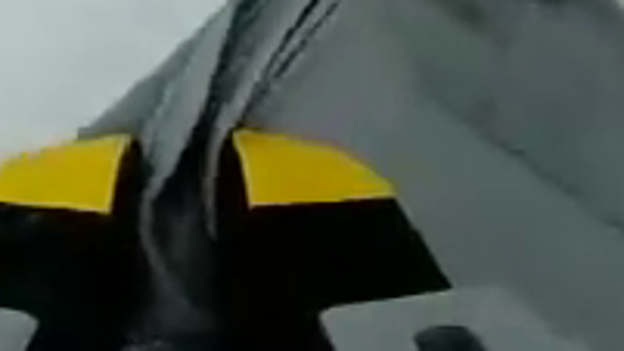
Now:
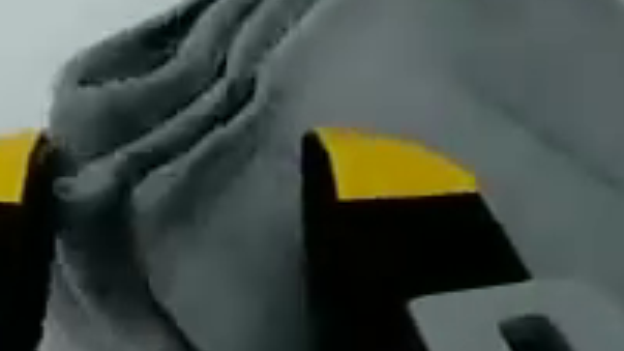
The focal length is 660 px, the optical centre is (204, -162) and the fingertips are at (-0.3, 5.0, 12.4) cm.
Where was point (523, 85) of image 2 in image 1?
[529, 125]
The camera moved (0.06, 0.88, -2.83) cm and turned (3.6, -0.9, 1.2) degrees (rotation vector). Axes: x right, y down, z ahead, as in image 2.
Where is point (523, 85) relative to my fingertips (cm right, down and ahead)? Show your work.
Same point in image 1: (529, 125)
Lens distortion: too large to triangulate
Depth by eye ≈ 15.4 cm
Right of the camera ≈ 8.6 cm
Down from the camera ≈ 6.7 cm
Offset = (right, down, depth) - fingertips = (8.6, 6.7, 15.4) - (-0.3, 5.0, 12.4) = (8.9, 1.7, 3.0) cm
Between the fingers? no
